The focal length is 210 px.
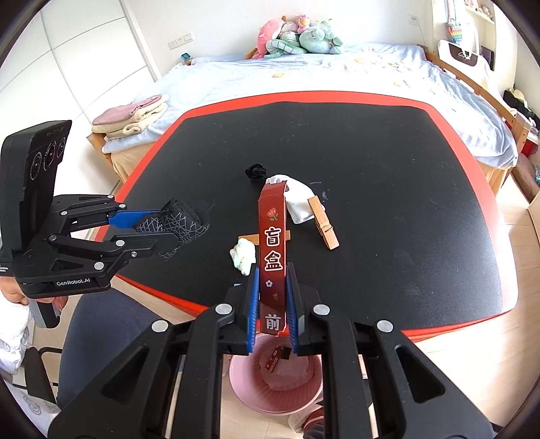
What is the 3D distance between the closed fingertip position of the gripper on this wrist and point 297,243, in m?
0.102

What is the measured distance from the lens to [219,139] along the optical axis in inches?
15.43

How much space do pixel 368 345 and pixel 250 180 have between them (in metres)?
0.268

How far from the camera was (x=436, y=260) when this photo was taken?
172 millimetres

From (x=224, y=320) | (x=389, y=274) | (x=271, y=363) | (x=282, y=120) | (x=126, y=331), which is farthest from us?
(x=271, y=363)

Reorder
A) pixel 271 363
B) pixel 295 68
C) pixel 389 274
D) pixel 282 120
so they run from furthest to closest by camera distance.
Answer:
pixel 295 68 > pixel 271 363 > pixel 282 120 > pixel 389 274

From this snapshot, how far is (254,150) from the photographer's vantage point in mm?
342

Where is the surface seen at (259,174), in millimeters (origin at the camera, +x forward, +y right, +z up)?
(284, -14, 61)

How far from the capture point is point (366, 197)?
0.241 meters

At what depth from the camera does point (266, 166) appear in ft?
1.019

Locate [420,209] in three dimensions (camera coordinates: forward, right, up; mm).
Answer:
(212, 191, 12)

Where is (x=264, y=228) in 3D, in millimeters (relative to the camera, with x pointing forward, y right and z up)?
(117, -3, -6)

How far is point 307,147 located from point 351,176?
95 mm

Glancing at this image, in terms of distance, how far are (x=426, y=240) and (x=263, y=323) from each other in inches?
7.99

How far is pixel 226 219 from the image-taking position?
0.267 m

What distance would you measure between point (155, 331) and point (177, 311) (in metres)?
0.190

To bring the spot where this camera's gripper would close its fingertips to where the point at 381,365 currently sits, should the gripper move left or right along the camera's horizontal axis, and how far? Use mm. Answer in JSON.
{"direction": "right", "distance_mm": 36}

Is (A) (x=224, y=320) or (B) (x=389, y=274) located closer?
(A) (x=224, y=320)

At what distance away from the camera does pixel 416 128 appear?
0.303 m

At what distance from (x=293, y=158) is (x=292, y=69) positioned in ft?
2.598

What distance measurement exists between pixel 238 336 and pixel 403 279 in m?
0.183

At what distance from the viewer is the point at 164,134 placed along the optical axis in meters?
0.490

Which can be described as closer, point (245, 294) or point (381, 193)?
point (245, 294)

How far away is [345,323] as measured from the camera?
0.069 m

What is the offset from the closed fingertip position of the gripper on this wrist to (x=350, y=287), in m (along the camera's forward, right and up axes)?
(0.056, 0.078, -0.031)

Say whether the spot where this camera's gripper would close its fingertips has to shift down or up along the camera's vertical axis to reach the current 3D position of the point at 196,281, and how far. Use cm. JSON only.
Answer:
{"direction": "down", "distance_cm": 3.6}
